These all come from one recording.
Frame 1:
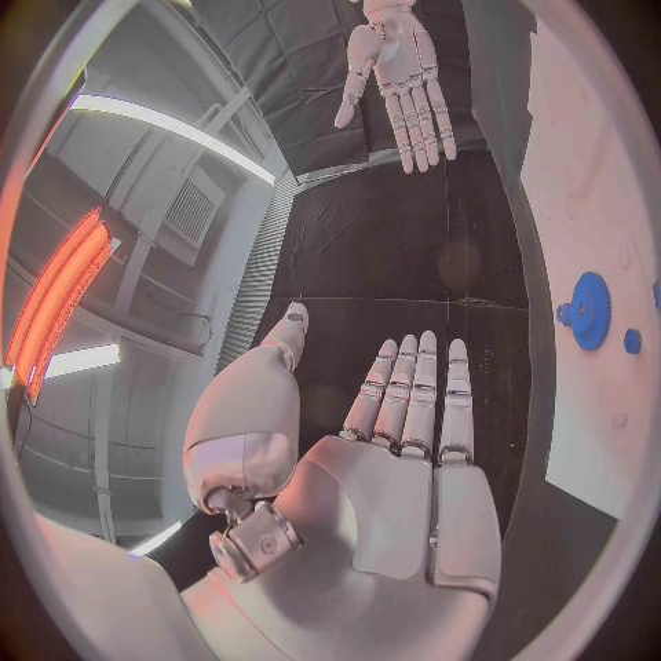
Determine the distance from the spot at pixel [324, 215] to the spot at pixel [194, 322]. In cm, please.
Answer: 150.5 cm
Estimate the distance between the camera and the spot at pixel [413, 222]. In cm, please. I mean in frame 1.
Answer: 83.8 cm
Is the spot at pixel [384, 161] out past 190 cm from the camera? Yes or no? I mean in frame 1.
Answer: no
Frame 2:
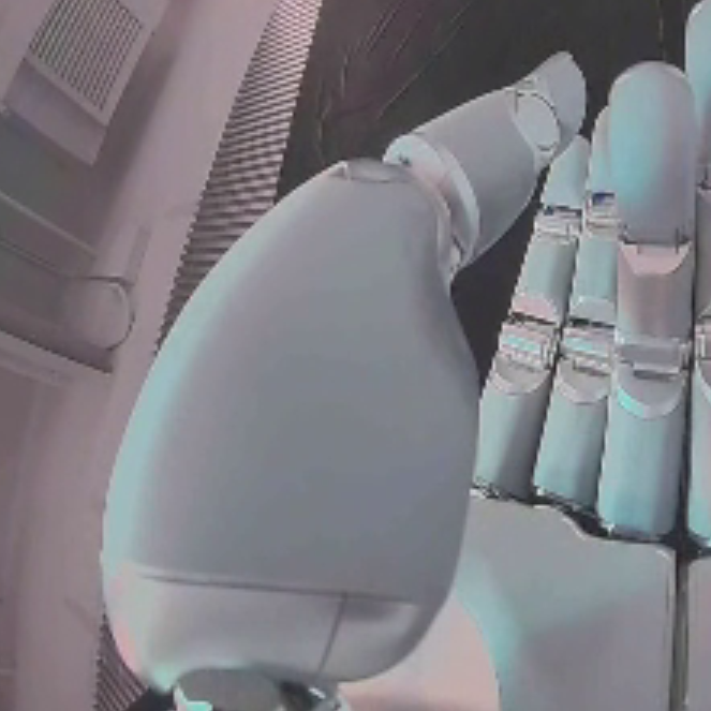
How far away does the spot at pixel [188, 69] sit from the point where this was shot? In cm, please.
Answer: 185.2 cm
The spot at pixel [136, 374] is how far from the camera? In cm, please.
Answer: 152.9 cm
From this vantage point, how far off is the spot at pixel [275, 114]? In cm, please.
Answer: 139.7 cm
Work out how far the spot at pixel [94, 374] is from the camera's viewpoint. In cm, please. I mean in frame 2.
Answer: 161.8 cm
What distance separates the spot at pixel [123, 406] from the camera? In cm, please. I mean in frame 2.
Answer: 152.2 cm
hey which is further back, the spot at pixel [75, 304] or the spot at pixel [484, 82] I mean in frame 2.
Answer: the spot at pixel [75, 304]
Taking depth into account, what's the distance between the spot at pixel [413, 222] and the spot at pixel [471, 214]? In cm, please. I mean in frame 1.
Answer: 30.1 cm
